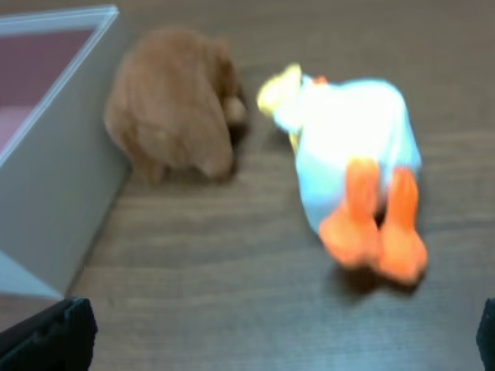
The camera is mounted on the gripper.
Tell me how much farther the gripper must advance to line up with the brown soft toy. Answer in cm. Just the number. 18.5
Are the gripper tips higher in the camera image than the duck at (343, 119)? no
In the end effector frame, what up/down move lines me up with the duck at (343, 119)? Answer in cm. up by 0.7
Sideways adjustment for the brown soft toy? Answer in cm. left by 7.0
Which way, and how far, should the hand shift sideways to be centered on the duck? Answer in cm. right by 3.3
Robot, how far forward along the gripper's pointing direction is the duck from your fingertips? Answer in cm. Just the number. 14.0
